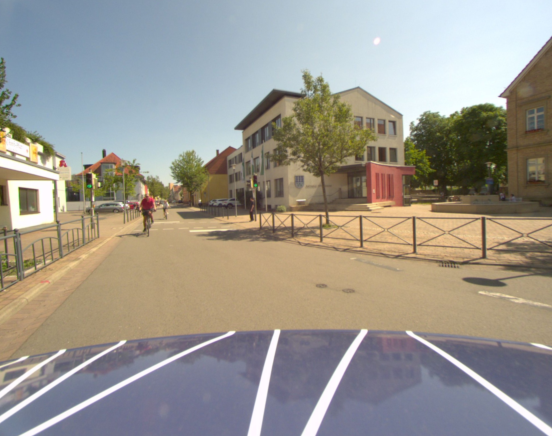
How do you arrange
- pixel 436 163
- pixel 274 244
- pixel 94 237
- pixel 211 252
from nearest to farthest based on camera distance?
pixel 211 252
pixel 274 244
pixel 94 237
pixel 436 163

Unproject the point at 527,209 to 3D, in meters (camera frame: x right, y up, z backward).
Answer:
(16.06, 0.53, -16.33)

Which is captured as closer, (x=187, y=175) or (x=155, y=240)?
(x=155, y=240)

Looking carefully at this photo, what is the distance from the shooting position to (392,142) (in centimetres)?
3022

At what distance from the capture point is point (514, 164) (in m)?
21.7

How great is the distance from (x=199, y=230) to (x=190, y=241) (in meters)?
3.44

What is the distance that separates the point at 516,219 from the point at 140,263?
17094mm

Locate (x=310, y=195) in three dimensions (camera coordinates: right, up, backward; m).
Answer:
(3.54, 2.31, -26.03)

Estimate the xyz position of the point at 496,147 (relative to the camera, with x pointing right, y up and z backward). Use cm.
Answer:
(2853, 917, -3254)

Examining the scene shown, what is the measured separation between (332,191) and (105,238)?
69.0ft

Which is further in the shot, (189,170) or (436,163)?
(189,170)

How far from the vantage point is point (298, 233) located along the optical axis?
12.1 m

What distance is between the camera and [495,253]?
6.34 m

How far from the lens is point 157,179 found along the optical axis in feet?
208

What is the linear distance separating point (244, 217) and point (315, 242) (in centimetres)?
1301

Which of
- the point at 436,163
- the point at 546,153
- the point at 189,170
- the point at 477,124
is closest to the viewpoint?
the point at 546,153

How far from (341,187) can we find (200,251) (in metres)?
21.6

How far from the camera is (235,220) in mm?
19513

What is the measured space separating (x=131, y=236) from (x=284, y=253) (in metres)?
7.77

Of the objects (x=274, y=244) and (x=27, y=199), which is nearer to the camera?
(x=274, y=244)

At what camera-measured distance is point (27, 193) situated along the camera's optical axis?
15639 millimetres

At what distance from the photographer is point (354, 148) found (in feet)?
36.1

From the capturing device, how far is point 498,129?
108 ft
